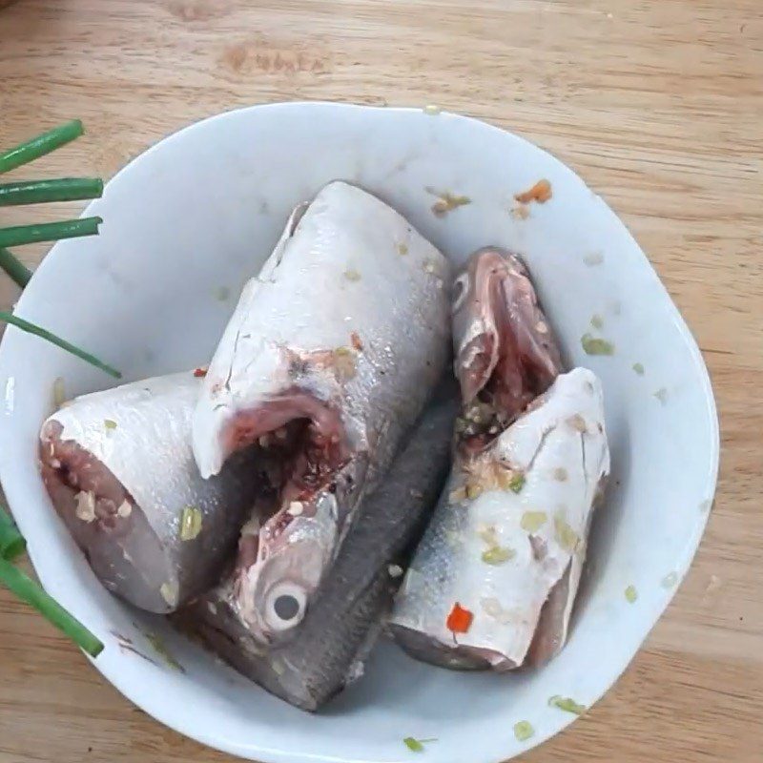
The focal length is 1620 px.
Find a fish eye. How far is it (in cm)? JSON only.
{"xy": [285, 607], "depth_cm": 41.9}
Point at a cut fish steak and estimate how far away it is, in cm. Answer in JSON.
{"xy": [322, 383], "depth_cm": 42.6}
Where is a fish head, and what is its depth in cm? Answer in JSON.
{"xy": [502, 333], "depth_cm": 45.7}
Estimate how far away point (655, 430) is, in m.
0.44
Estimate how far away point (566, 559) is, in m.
0.43
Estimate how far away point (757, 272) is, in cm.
50.5
